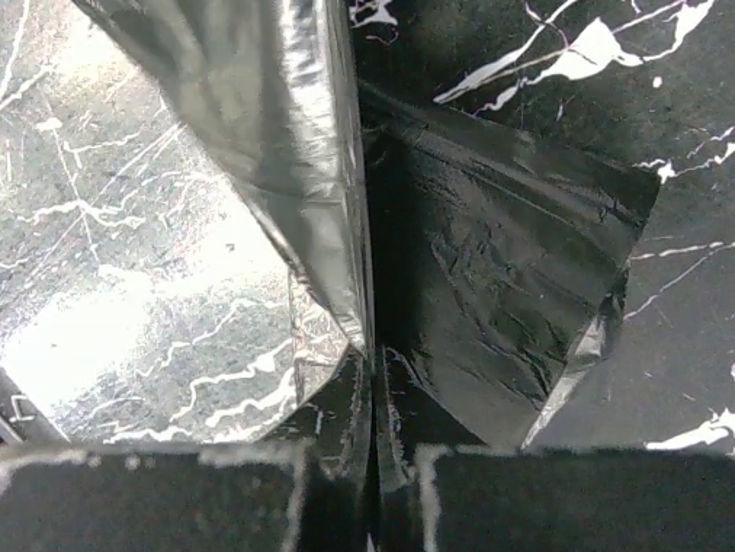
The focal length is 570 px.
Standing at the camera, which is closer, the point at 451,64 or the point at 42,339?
the point at 451,64

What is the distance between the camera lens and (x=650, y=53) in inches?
6.61

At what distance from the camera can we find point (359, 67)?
0.593ft

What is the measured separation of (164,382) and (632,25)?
211 mm

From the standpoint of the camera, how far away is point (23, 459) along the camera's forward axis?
3.5 centimetres

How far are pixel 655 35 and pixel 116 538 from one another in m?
0.188

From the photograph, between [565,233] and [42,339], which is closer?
[565,233]

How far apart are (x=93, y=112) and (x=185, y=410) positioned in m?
0.120

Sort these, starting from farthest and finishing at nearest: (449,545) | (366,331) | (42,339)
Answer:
1. (42,339)
2. (366,331)
3. (449,545)

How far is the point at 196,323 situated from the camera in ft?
0.724

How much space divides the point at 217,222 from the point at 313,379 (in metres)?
0.070

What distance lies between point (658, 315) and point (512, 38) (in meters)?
0.107

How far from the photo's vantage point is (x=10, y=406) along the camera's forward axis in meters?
0.251

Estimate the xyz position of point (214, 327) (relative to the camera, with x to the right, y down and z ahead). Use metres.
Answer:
(-0.059, 0.020, 0.221)

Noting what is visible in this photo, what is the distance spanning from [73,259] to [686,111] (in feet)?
0.722

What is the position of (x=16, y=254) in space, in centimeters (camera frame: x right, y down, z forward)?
(-13.5, -0.8, 22.1)

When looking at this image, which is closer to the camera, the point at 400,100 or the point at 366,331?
the point at 366,331

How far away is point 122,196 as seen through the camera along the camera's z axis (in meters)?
0.207

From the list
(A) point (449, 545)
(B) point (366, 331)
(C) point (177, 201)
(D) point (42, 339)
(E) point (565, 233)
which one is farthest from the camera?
(D) point (42, 339)

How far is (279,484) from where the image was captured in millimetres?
33

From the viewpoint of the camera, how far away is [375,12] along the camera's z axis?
17.4 centimetres

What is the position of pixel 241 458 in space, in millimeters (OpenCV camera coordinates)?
(-8, 11, 34)

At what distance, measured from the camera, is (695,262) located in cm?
18.8
